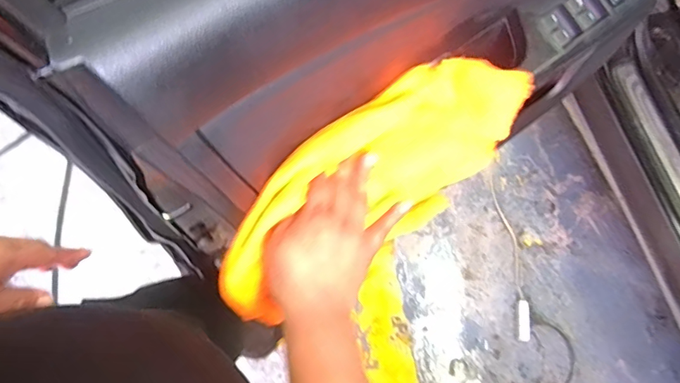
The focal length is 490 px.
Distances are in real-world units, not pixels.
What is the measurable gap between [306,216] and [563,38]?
0.392 meters

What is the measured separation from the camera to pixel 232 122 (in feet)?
1.199

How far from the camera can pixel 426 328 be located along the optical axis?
136.6 cm

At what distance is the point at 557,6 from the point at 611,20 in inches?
2.90

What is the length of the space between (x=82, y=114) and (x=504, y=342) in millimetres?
1305

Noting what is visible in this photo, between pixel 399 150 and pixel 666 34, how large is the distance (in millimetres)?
1101

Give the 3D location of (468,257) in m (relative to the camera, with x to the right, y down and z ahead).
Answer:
(0.376, 0.193, 1.431)

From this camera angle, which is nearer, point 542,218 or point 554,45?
point 554,45

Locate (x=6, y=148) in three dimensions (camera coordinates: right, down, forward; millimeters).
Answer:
(-1056, -137, 1551)

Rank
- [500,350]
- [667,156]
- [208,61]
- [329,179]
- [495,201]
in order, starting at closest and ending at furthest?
[208,61], [329,179], [667,156], [500,350], [495,201]

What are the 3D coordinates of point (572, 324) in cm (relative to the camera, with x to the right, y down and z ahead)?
(64.4, 36.8, 136.1)

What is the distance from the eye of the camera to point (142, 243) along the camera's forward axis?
145.7 centimetres

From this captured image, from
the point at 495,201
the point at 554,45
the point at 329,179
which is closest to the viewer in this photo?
the point at 329,179

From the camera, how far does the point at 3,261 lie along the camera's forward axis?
488 mm

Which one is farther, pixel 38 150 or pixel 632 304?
pixel 38 150

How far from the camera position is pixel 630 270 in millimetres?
1416

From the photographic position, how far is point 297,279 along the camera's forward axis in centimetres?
44.2

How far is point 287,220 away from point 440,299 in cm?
103.0

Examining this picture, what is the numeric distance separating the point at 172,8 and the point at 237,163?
6.05 inches

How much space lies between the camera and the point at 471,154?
555 millimetres

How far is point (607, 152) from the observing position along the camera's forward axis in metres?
1.194

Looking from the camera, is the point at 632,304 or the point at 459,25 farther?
the point at 632,304

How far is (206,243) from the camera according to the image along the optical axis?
552mm
